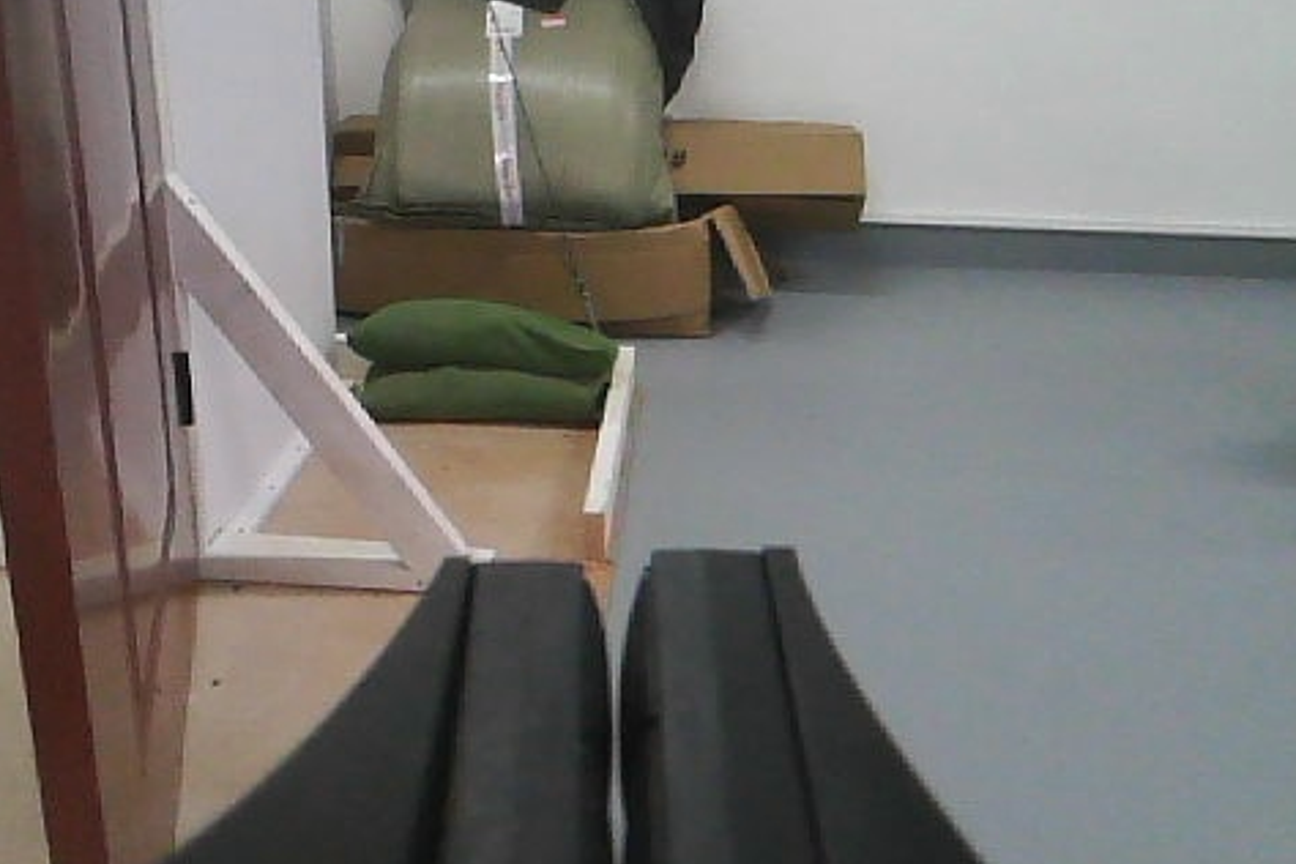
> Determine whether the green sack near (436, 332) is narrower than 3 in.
No.
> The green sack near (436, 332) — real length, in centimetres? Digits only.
45.5
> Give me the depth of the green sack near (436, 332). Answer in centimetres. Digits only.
234.9
